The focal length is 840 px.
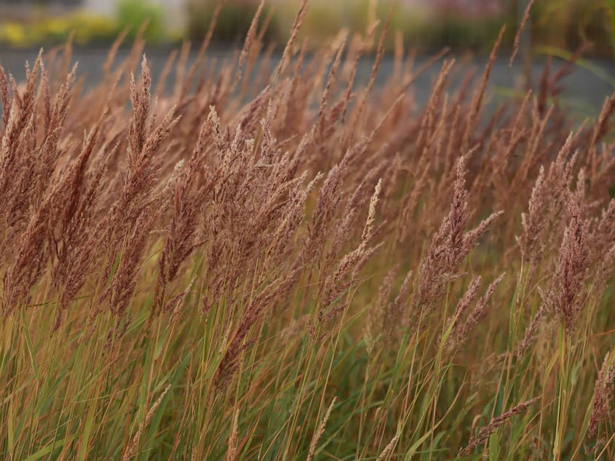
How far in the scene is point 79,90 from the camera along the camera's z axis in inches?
142

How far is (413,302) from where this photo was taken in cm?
184

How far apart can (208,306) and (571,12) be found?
418 inches

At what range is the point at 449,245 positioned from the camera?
1.59 meters

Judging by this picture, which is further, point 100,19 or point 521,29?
point 100,19

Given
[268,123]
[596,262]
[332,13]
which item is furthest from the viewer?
[332,13]

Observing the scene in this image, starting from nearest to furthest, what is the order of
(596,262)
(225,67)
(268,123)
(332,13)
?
(268,123)
(596,262)
(225,67)
(332,13)

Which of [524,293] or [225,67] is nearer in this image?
[524,293]

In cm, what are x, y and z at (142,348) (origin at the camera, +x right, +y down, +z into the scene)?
(-36, 26, 184)

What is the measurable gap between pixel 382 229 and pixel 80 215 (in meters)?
1.27

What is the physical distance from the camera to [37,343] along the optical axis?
6.30 ft

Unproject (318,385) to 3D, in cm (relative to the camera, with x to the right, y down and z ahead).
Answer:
(2, 36, 195)

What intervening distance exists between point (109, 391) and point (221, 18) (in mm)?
10604

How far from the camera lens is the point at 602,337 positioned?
2691 millimetres

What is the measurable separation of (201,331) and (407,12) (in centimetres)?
1053

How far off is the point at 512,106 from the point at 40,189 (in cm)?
424

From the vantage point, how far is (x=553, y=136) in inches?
167

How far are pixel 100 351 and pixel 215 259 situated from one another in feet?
1.52

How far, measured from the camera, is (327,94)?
7.44ft

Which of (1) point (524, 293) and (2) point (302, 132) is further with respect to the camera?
(2) point (302, 132)

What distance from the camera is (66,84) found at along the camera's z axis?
1.68 meters

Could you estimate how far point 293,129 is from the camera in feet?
10.1

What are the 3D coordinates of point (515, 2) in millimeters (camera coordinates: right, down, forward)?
(2526, -2772, 10302)
